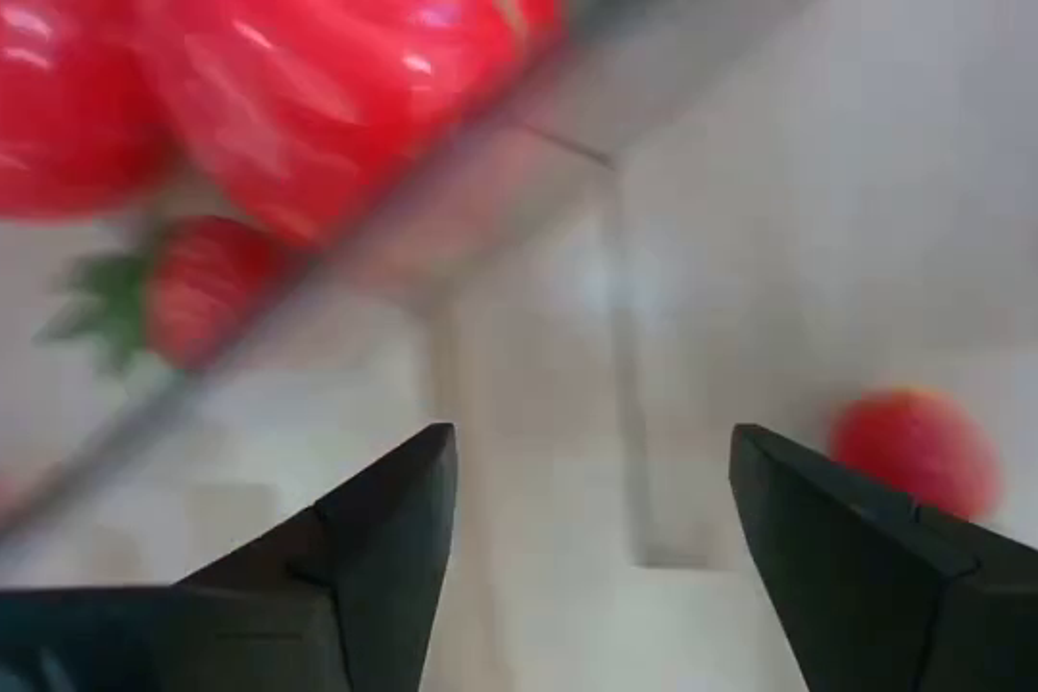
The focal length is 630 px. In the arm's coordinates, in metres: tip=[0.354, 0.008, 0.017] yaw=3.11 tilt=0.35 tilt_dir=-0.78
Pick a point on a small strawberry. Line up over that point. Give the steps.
Small strawberry: at (172, 295)
Going straight down, the gripper lands at: (630, 418)
Offset right in the image ≈ -0.079 m
Offset up in the image ≈ 0.027 m
Image right, in the arm's axes = (cos(yaw), sin(yaw)) = (cos(3.11), sin(3.11)) = (-1.000, 0.032)
Image up, in the arm's axes = (-sin(yaw), cos(yaw)) = (-0.032, -1.000)
Move = offset right × image right + offset up × image up = -0.079 × (-1.000, 0.032) + 0.027 × (-0.032, -1.000) = (0.078, -0.030) m
Goal = tip + move = (0.354, 0.008) + (0.078, -0.030) = (0.432, -0.022) m
Length of the move = √(0.078² + (-0.030)²) = 0.084 m
Lined up before moving (within 0.02 m)? 0.084 ≥ 0.02, so no
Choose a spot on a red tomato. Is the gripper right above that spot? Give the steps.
Red tomato: at (50, 118)
Going straight down, the gripper lands at: (630, 418)
Offset right in the image ≈ -0.093 m
Offset up in the image ≈ 0.056 m
Image right, in the arm's axes = (cos(yaw), sin(yaw)) = (cos(3.11), sin(3.11)) = (-1.000, 0.032)
Image up, in the arm's axes = (-sin(yaw), cos(yaw)) = (-0.032, -1.000)
Move = offset right × image right + offset up × image up = -0.093 × (-1.000, 0.032) + 0.056 × (-0.032, -1.000) = (0.091, -0.059) m
Goal = tip + move = (0.354, 0.008) + (0.091, -0.059) = (0.445, -0.051) m
Length of the move = √(0.091² + (-0.059)²) = 0.108 m
Lined up (within 0.02 m)? 0.108 ≥ 0.02, so no
